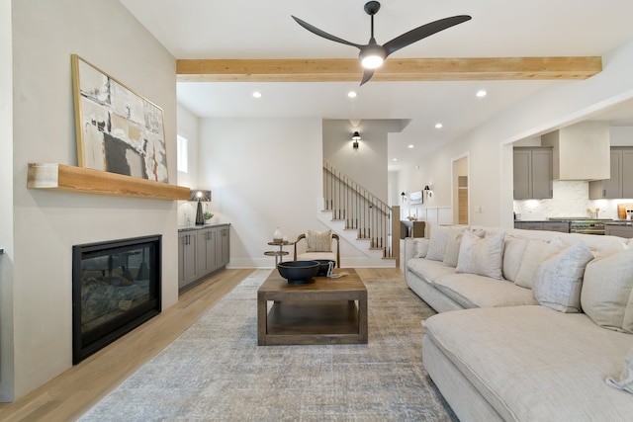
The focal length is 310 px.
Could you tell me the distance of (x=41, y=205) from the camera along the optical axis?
2.05 meters

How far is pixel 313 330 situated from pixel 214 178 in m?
4.39

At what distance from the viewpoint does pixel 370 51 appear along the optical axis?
2.70 m

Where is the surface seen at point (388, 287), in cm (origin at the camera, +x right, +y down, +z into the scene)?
(108, 115, 460)

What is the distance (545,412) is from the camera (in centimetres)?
102

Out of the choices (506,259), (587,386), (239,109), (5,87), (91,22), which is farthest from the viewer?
(239,109)

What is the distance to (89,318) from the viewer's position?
2.53 metres

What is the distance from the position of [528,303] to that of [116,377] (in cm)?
306

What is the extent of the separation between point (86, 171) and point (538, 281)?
11.0 feet

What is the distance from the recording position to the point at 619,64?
11.6ft

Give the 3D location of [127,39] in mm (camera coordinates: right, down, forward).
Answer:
(-1835, -1667, 2955)

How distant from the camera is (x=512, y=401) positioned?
1.15 metres

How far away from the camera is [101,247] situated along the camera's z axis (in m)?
2.59

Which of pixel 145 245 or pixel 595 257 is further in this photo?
pixel 145 245

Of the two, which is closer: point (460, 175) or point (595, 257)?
point (595, 257)

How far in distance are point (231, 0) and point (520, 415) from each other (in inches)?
137

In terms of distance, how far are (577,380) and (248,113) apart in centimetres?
582

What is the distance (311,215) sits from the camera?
6211mm

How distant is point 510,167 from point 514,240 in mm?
3176

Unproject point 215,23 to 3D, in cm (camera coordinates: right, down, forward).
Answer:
(-104, -192, 312)

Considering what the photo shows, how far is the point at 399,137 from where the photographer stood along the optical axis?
319 inches

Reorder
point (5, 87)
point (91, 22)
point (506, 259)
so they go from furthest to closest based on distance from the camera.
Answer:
point (506, 259), point (91, 22), point (5, 87)

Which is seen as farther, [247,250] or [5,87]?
[247,250]
